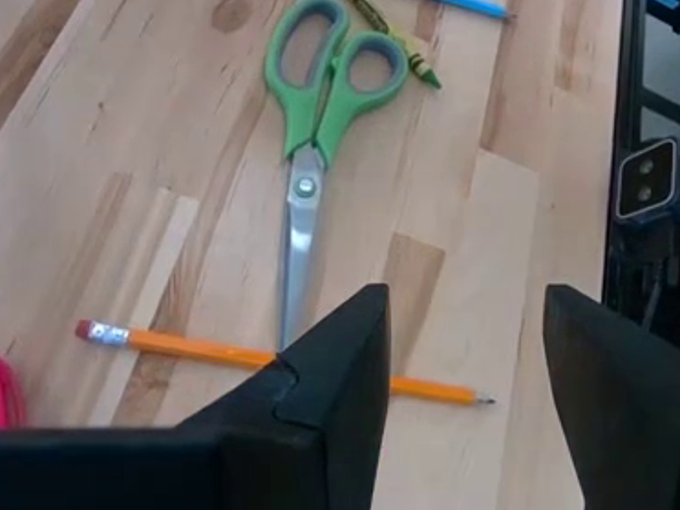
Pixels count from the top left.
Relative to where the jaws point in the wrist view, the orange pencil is 3.1 inches down.
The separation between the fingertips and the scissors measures 8.7 inches.
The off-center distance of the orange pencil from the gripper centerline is 4.8 inches to the left.
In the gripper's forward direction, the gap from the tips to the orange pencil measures 4.5 inches.
